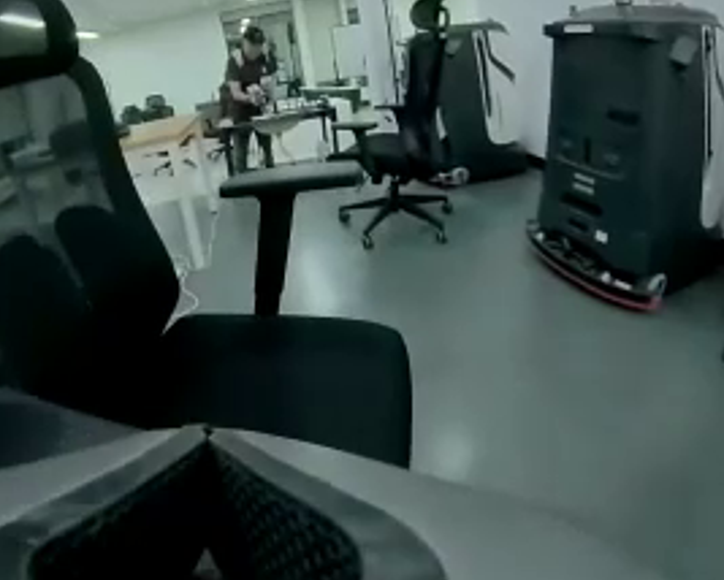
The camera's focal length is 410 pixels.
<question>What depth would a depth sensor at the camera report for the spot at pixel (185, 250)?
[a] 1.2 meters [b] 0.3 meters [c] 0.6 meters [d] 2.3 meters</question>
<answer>[d] 2.3 meters</answer>
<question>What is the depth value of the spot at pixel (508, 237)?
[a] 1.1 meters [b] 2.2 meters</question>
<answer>[b] 2.2 meters</answer>
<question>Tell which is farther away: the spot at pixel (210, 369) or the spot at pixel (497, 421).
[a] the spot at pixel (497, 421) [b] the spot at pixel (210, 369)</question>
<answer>[a] the spot at pixel (497, 421)</answer>
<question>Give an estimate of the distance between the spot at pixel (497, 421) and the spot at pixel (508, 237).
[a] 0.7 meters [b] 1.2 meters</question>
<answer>[b] 1.2 meters</answer>
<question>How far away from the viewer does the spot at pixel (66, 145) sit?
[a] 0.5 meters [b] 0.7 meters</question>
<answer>[a] 0.5 meters</answer>
